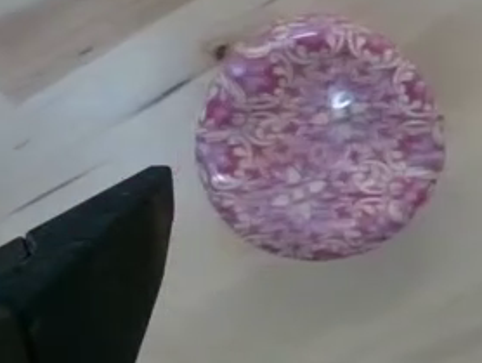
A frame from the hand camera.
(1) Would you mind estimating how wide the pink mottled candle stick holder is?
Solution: Approximately 60 mm.
